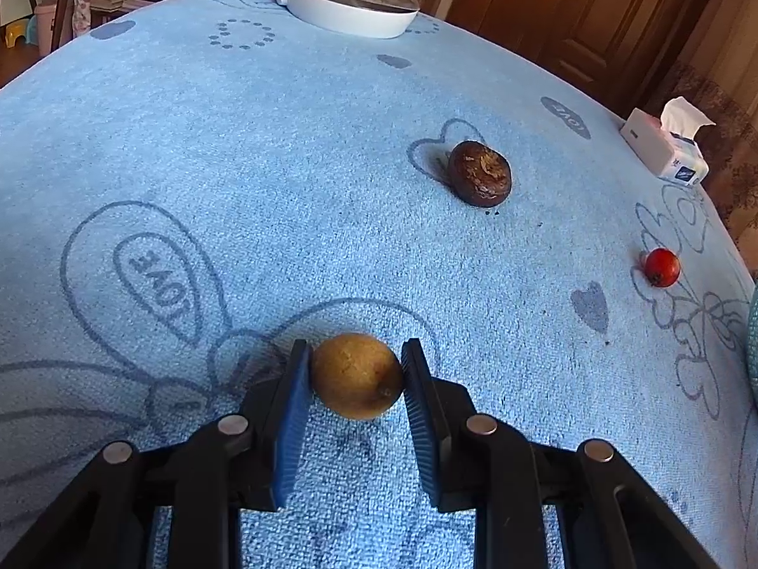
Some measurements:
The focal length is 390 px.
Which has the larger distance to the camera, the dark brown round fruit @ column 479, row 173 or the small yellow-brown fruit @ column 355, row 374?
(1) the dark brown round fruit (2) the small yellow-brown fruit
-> (1)
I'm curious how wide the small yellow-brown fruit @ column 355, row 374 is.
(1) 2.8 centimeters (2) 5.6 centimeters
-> (1)
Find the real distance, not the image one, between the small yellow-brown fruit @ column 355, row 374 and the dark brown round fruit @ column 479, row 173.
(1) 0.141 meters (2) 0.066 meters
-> (1)
